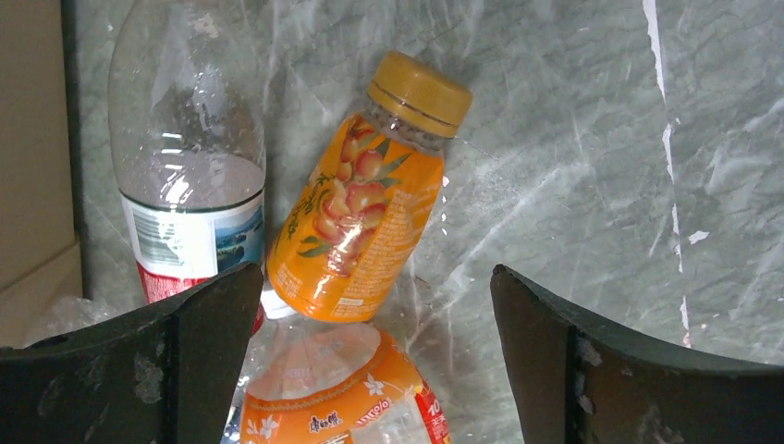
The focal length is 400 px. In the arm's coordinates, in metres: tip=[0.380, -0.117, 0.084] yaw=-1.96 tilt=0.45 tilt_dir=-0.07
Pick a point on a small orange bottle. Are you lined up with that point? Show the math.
Small orange bottle: at (344, 244)
Where the gripper would land: (381, 252)
Gap right in the image ≈ -0.014 m
Gap up in the image ≈ 0.004 m
Image right, in the arm's axes = (cos(yaw), sin(yaw)) = (cos(-1.96), sin(-1.96)) = (-0.379, -0.925)
Image up, in the arm's axes = (-sin(yaw), cos(yaw)) = (0.925, -0.379)
Move = gap right × image right + gap up × image up = -0.014 × (-0.379, -0.925) + 0.004 × (0.925, -0.379) = (0.009, 0.011) m
Target = tip + move = (0.380, -0.117) + (0.009, 0.011) = (0.389, -0.106) m
Length of the move = √(0.009² + 0.011²) = 0.014 m
Lined up (within 0.02 m)? 0.014 < 0.02, so yes
